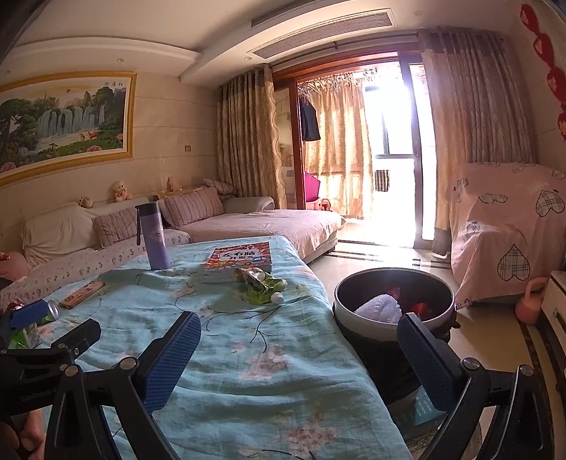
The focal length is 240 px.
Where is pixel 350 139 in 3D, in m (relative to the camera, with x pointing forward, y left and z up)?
(3.523, -1.081, 1.483)

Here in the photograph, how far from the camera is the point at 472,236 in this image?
3.034ft

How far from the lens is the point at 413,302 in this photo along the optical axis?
1.302 feet

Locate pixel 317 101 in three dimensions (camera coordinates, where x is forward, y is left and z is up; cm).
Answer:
(359.7, -55.6, 222.4)

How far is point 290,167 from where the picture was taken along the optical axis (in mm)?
2890

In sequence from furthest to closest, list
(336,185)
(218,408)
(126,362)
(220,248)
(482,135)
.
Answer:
(336,185)
(482,135)
(220,248)
(218,408)
(126,362)

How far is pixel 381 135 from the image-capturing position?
10.695 ft

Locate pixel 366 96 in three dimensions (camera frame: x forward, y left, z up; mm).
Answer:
(3070, -1249, 2100)

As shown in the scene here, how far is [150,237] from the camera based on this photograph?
574mm

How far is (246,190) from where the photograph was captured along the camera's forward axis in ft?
9.683

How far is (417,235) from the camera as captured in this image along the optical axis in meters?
2.066

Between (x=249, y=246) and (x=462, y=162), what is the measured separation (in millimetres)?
1913

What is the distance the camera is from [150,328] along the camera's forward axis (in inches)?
12.99

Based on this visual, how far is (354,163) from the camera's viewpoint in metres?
3.595

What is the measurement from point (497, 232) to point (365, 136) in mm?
2991

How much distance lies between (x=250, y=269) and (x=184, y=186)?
2.675 m

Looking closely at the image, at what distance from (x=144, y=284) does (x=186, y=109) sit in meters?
2.917

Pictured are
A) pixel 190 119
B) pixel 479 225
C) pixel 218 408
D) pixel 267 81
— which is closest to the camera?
pixel 218 408

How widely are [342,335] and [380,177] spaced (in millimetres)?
3555

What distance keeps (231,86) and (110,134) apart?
1.701 metres

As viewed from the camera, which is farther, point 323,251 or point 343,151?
point 343,151

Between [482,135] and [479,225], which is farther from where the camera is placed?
[482,135]

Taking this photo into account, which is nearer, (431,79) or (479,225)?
(479,225)
